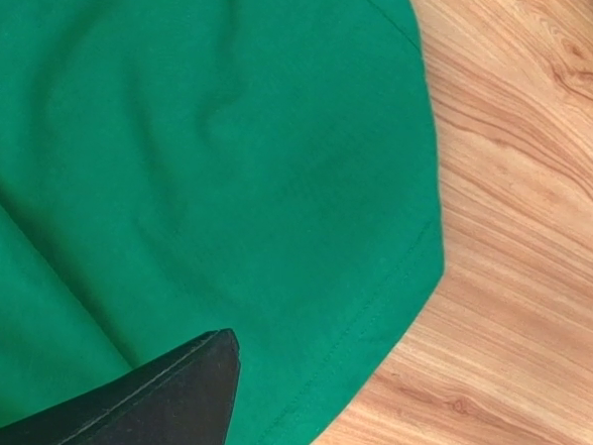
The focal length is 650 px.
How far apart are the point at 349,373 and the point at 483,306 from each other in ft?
0.24

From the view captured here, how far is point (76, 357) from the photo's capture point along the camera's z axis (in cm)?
25.2

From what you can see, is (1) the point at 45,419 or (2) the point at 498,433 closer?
(1) the point at 45,419

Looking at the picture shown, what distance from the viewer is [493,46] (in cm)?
28.4

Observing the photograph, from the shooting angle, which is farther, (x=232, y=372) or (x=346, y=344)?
(x=346, y=344)

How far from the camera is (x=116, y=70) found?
25.1 centimetres

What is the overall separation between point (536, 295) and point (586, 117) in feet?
0.30

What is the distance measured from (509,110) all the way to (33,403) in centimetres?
22.6

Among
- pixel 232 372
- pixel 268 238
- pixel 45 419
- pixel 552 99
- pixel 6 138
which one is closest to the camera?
pixel 45 419

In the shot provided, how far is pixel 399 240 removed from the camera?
0.28 meters

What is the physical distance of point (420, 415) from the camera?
299mm

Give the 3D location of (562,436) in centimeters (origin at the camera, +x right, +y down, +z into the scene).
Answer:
(14.1, 11.4, 32.2)

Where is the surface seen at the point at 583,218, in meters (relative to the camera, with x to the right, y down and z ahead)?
(0.143, -0.003, 0.307)

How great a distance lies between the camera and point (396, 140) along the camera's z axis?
0.28 metres

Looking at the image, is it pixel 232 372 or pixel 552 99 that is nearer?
pixel 232 372

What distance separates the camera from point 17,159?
0.25 m

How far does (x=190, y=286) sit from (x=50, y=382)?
2.33 inches

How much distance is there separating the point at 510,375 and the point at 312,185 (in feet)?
0.46

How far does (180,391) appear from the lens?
0.403 feet

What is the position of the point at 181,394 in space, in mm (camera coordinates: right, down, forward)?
(-21, 31, 123)

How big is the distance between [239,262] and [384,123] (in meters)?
0.08

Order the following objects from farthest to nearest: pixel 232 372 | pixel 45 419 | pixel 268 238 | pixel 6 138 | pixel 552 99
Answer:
pixel 552 99 > pixel 268 238 > pixel 6 138 > pixel 232 372 > pixel 45 419

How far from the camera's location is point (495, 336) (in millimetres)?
303
